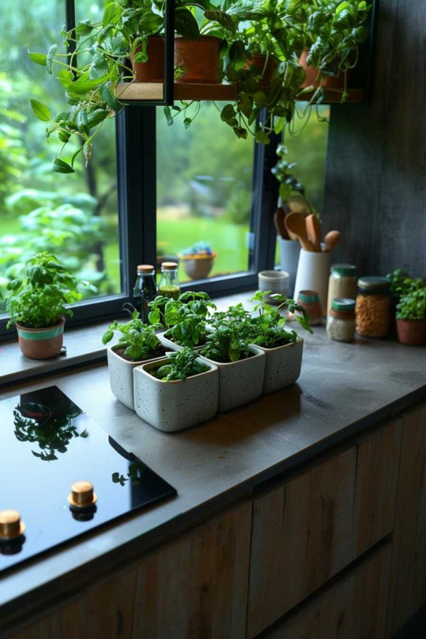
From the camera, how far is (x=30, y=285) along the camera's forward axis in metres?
1.63

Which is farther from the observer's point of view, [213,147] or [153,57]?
[213,147]

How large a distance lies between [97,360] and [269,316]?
47 cm

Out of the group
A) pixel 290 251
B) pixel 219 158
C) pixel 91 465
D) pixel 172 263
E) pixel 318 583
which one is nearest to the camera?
pixel 91 465

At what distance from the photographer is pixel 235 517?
1254 mm

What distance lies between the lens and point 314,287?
2.07 metres

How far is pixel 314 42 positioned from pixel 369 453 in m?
1.09

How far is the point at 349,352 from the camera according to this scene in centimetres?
187

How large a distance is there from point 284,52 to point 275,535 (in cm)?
115

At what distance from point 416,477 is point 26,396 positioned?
3.36ft

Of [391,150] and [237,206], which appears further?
[237,206]

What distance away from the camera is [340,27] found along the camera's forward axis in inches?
70.7

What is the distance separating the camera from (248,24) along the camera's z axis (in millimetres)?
1966

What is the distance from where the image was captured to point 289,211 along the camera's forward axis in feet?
7.24

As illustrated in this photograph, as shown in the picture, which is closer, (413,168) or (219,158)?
(413,168)

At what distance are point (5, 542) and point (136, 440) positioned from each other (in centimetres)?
39

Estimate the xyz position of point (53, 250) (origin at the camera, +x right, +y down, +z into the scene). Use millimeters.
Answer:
(-852, -369, 3533)

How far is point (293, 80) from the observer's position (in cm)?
174

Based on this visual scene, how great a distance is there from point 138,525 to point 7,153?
7.58 ft

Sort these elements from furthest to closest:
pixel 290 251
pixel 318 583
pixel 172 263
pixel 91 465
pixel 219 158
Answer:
1. pixel 219 158
2. pixel 290 251
3. pixel 172 263
4. pixel 318 583
5. pixel 91 465

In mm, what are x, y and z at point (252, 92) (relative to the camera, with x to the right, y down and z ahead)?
(97, -564, 1641)

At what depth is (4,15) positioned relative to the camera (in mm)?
1665

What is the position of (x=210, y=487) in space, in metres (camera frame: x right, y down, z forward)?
(0.00, 0.31, 1.22)
